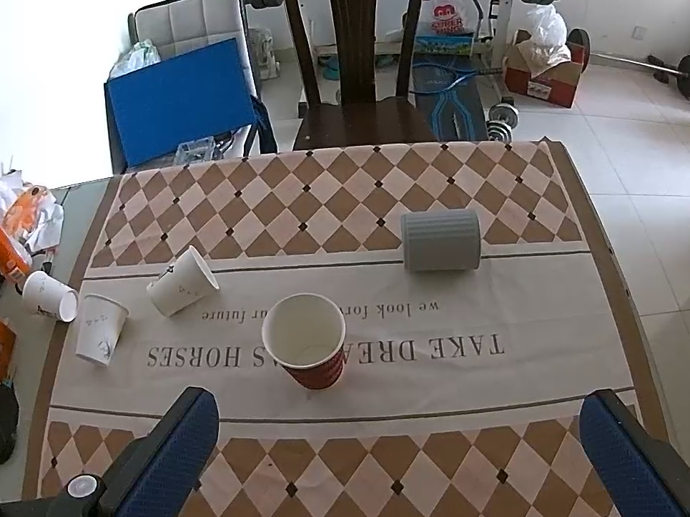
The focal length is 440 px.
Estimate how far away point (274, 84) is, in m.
2.302
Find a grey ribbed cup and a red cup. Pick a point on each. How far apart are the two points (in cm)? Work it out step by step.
Grey ribbed cup: at (442, 240), depth ~ 57.5 cm
Red cup: at (303, 327), depth ~ 48.3 cm
Offset in the image plane ~ 19.4 cm
Depth offset = 57.5 - 48.3 = 9.2 cm
Straight-line distance = sqrt(offset in the image plane**2 + depth offset**2) = sqrt(19.4**2 + 9.2**2) = 21.5 cm
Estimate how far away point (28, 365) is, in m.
0.522
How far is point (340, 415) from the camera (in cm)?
51.3
